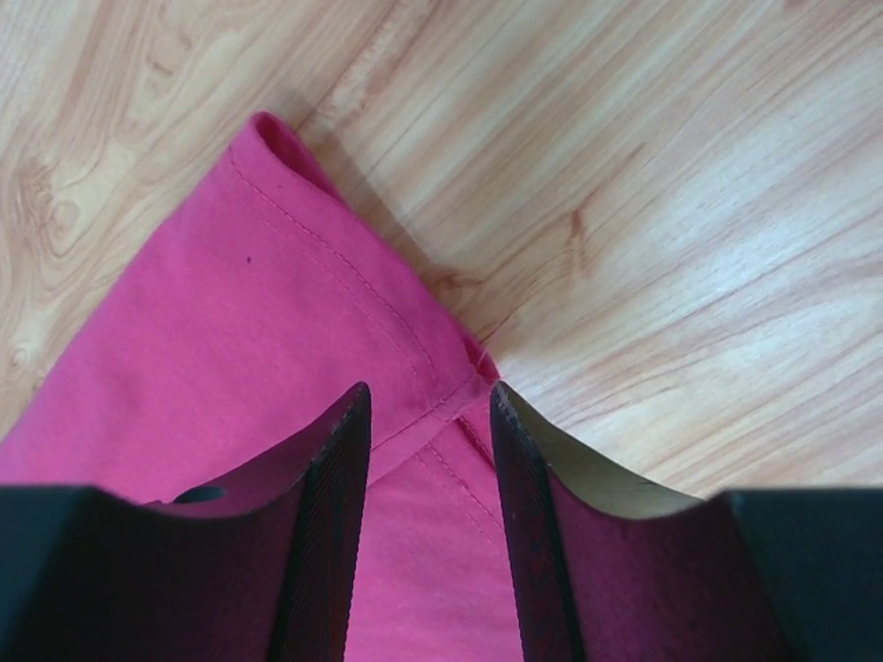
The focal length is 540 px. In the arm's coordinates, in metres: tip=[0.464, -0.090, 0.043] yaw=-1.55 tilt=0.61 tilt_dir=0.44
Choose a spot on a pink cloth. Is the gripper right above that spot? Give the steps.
Pink cloth: pixel (262, 302)
Going straight down, the gripper lands at: (445, 381)
Error right in the picture ≈ -0.061 m
Error up in the picture ≈ 0.021 m
Picture right, in the arm's axes = (cos(yaw), sin(yaw)) = (cos(-1.55), sin(-1.55)) = (0.021, -1.000)
Picture up, in the arm's axes = (-sin(yaw), cos(yaw)) = (1.000, 0.021)
Move = error right * picture right + error up * picture up = -0.061 * (0.021, -1.000) + 0.021 * (1.000, 0.021) = (0.020, 0.061) m
Goal = tip + move = (0.464, -0.090) + (0.020, 0.061) = (0.484, -0.029) m
Distance to move = sqrt(0.020^2 + 0.061^2) = 0.064 m
Lined up (within 0.02 m)? 0.064 >= 0.02, so no
